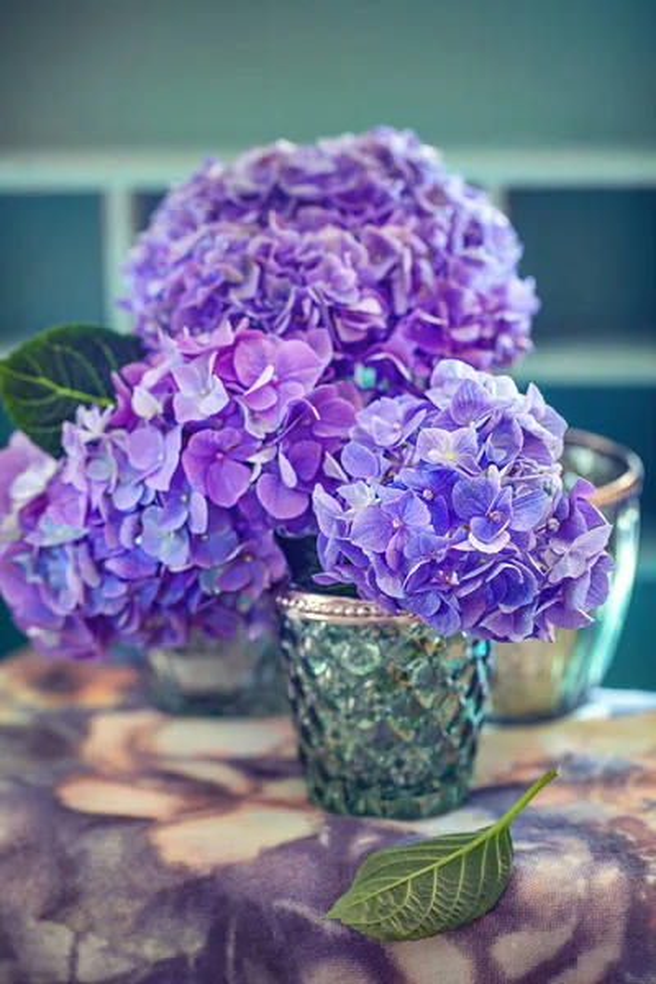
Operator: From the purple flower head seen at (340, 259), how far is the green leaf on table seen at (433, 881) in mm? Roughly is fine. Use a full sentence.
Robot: The estimated distance from the green leaf on table seen at (433, 881) to the purple flower head seen at (340, 259) is 256 millimetres.
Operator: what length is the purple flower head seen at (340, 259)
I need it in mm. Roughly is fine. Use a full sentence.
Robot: Physically, the purple flower head seen at (340, 259) is about 170 millimetres in length.
